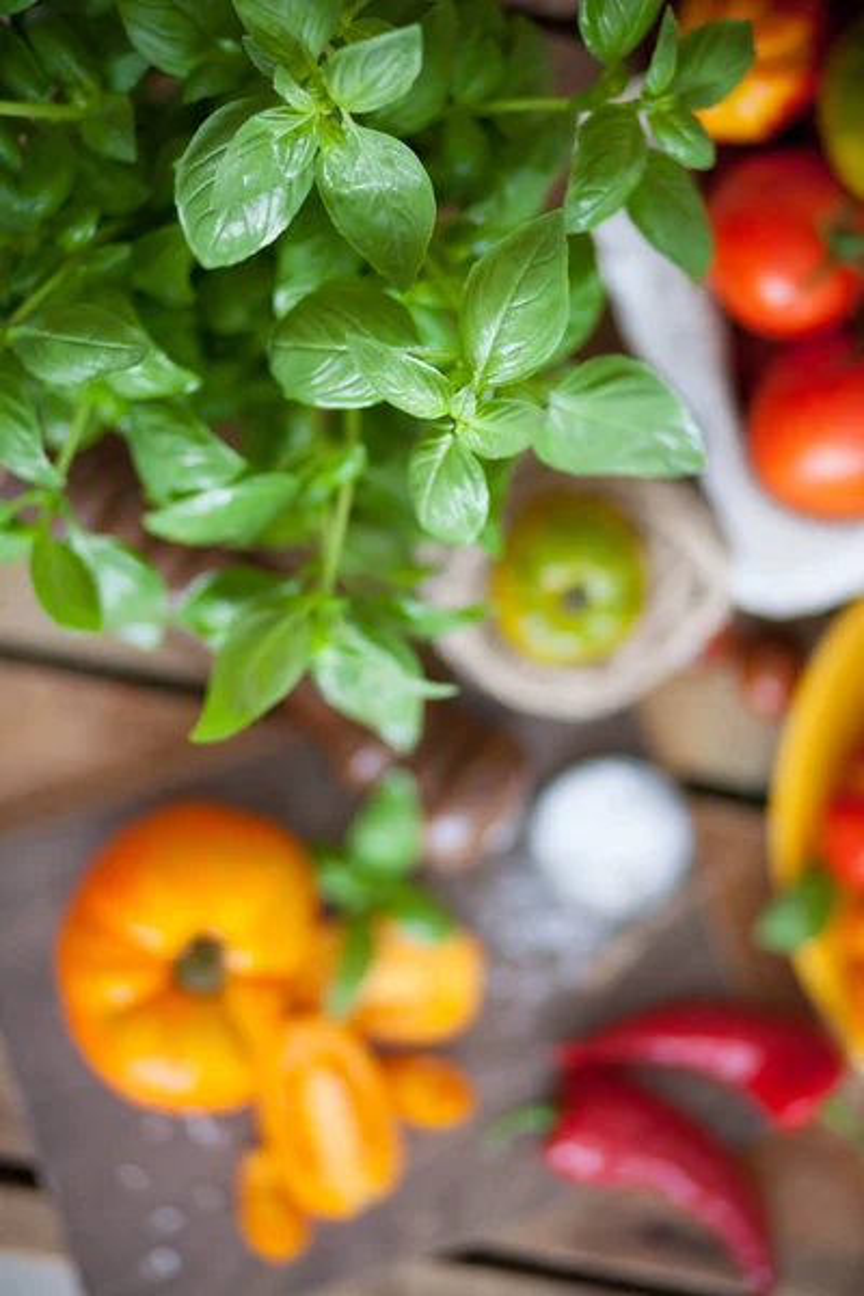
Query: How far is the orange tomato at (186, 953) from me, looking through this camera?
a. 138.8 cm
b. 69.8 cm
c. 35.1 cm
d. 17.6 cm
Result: b
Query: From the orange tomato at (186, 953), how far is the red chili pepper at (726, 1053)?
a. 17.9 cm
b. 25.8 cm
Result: a
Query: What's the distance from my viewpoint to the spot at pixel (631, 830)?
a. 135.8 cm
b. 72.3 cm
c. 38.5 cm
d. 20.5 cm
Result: b
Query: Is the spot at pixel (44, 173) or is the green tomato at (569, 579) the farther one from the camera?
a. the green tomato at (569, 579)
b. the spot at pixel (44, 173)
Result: a
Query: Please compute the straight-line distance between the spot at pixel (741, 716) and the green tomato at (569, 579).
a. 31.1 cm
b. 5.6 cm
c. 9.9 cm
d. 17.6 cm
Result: c
